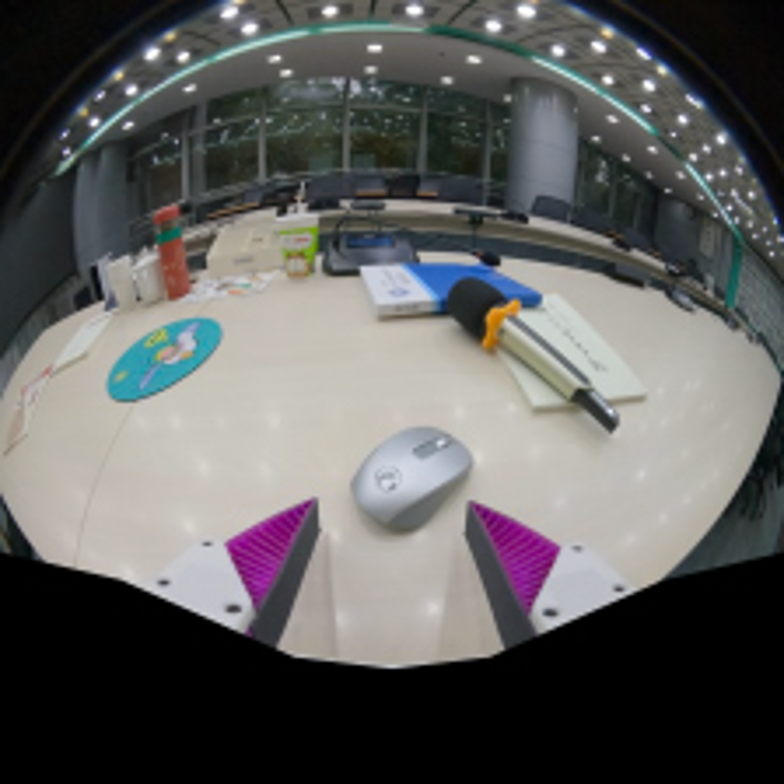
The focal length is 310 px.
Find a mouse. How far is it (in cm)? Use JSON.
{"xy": [404, 481], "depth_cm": 19.9}
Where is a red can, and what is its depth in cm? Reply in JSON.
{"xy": [166, 218], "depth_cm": 43.0}
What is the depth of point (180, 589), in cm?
6.1
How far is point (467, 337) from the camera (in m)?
0.413
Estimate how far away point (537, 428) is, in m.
0.281
